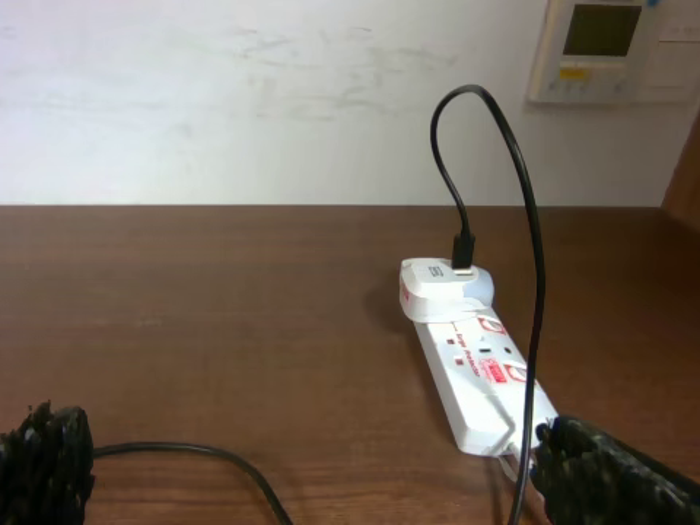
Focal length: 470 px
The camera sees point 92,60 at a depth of 50.9 cm.
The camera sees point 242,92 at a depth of 54.8 cm.
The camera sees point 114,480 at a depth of 26.3 cm.
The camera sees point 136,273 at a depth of 45.5 cm.
